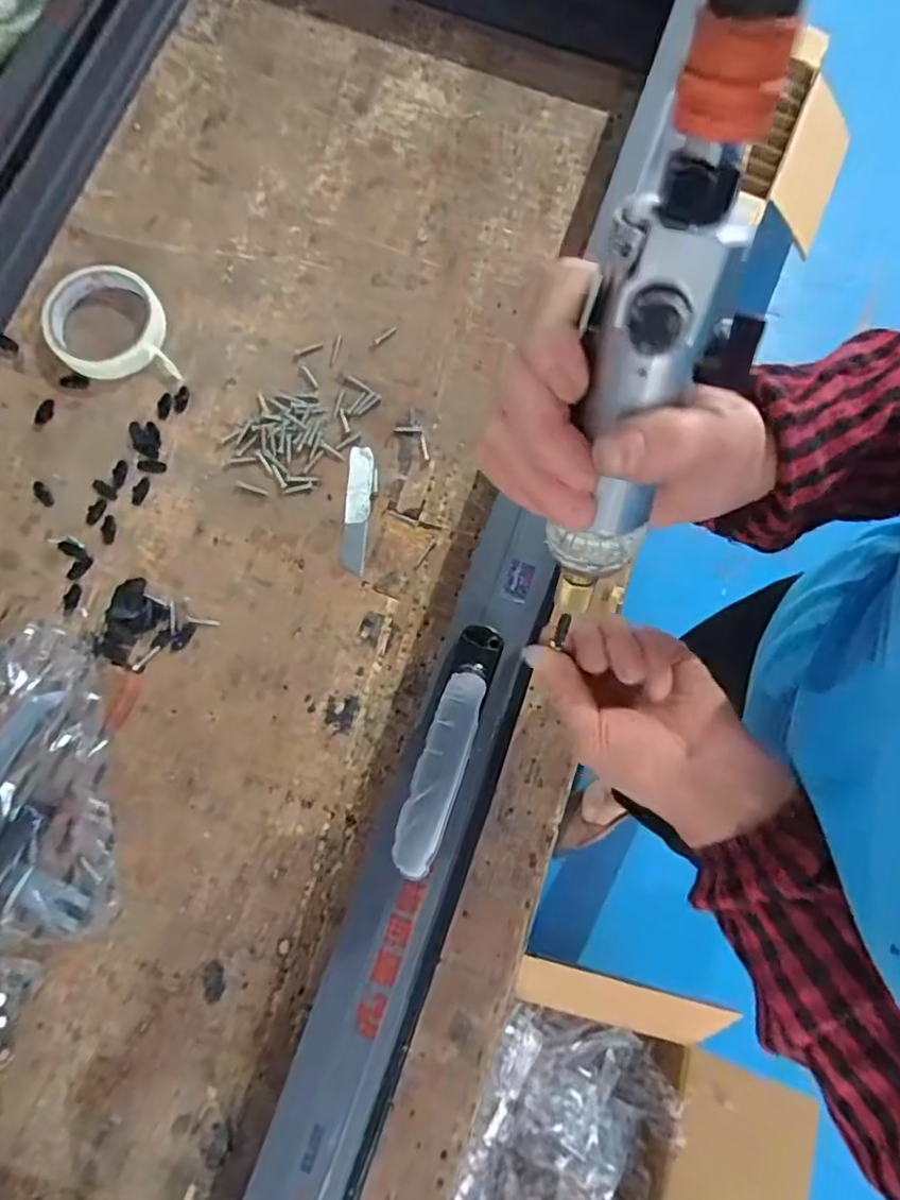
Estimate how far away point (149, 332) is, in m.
0.508
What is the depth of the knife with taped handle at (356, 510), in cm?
50.9
